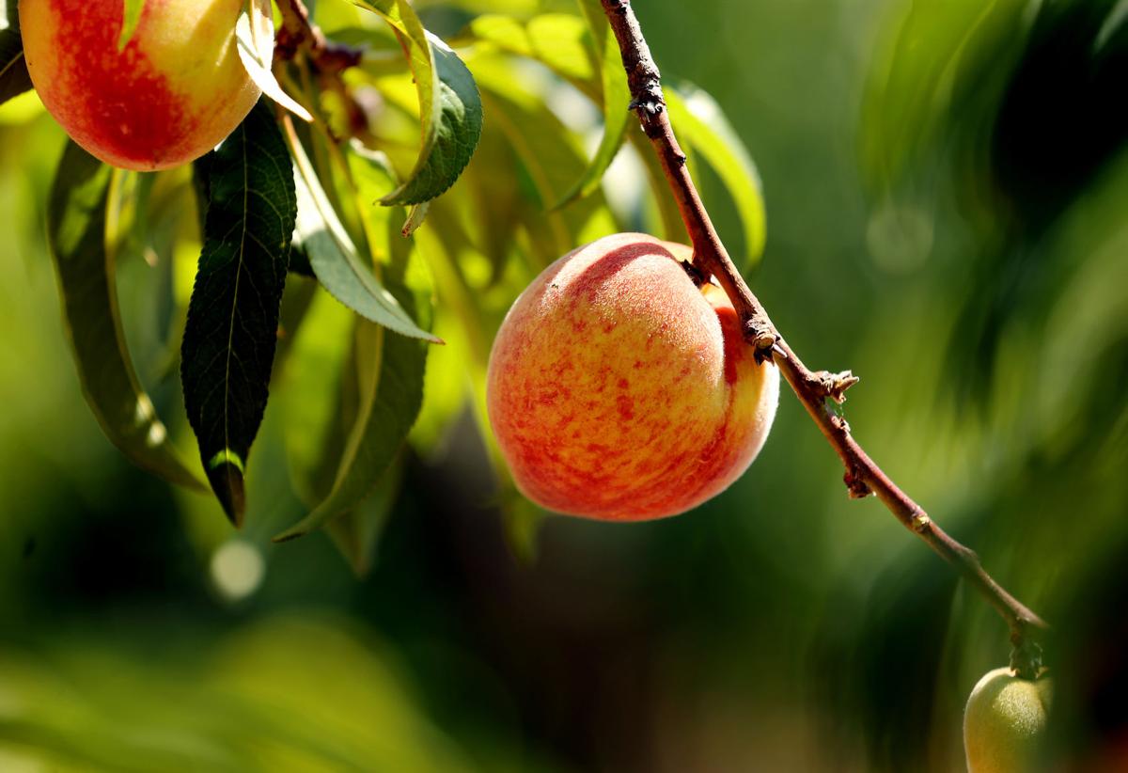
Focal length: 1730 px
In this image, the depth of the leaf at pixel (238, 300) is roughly 15.4 in.
